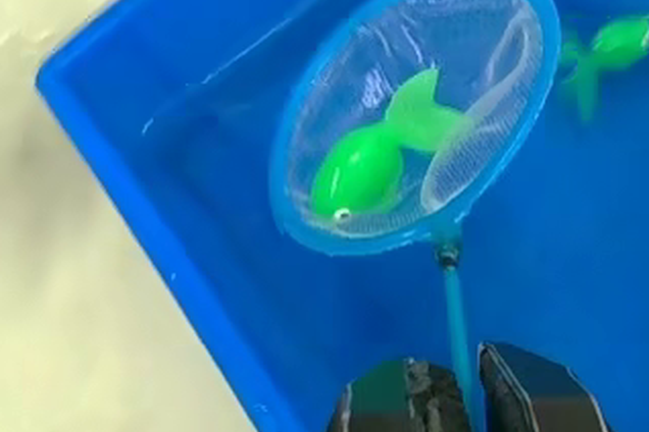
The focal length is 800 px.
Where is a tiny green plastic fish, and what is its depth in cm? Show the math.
Position in the image: (356, 172)
Edge pixels: (321, 216), (435, 102)
Size in the image = sqrt((435 - 321)^2 + (216 - 102)^2) = 161 px
Physical size ≈ 3.8 cm
Distance = focal length * physical size / size in the image = 800 * 3.8 / 161 = 18.9 cm
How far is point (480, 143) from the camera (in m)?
0.173
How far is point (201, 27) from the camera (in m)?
0.316
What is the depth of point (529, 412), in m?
0.072
